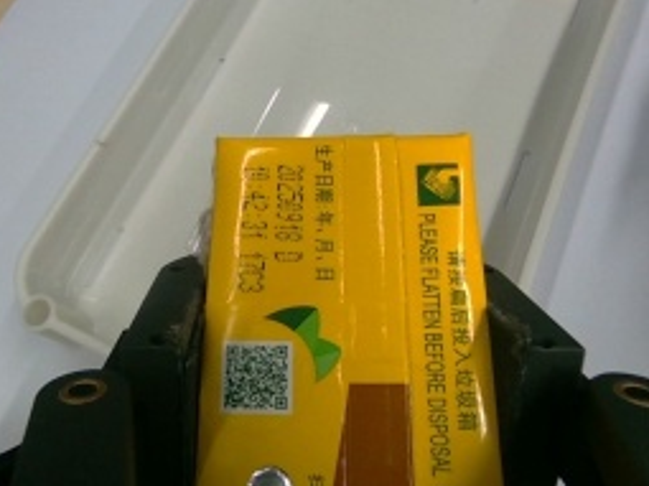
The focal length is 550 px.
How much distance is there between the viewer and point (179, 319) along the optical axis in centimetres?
7.6

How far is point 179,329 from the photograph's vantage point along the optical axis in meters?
0.073

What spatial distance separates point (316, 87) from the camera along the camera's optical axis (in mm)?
307

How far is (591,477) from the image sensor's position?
7.1 centimetres

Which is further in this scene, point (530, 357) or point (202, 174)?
point (202, 174)

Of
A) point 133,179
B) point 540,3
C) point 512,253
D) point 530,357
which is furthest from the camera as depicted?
point 540,3

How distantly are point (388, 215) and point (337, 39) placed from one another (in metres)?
0.254

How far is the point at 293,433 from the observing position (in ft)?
0.250

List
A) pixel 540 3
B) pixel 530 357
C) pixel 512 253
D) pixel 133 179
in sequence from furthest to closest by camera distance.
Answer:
pixel 540 3, pixel 133 179, pixel 512 253, pixel 530 357

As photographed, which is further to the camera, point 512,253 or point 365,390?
point 512,253

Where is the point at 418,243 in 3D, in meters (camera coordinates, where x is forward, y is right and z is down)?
(0.088, 0.015, 0.000)

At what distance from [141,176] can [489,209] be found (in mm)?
179

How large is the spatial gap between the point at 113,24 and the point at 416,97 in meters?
0.190

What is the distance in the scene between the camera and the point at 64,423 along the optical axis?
0.060 metres

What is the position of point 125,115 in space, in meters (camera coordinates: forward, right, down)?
(0.267, -0.098, -0.063)

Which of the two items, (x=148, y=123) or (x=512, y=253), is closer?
(x=512, y=253)

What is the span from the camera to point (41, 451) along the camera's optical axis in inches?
2.17

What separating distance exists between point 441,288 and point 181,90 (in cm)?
25.8

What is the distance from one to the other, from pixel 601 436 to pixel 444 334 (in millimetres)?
24

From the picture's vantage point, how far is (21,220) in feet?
0.943

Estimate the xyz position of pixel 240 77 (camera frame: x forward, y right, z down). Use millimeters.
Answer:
(312, -48, -93)

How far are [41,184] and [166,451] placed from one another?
0.268 m

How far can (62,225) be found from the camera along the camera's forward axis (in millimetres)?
250
